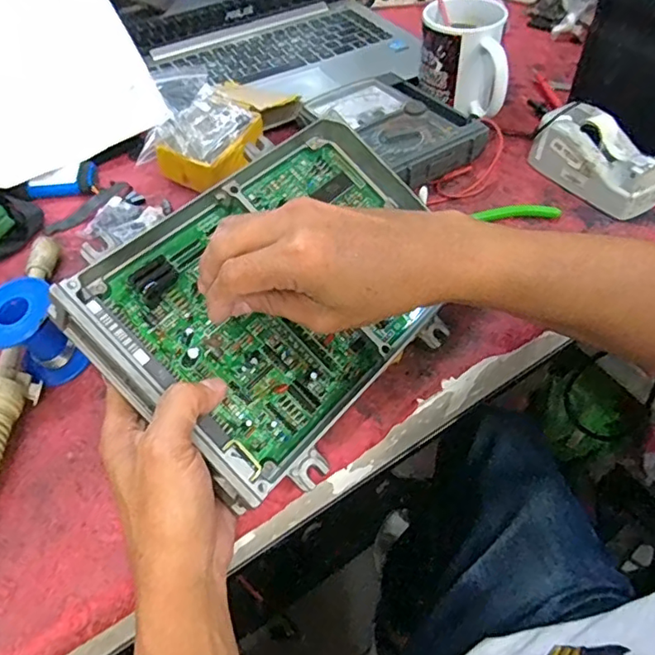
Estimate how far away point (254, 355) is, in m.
0.35
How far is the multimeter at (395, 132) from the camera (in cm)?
55.9
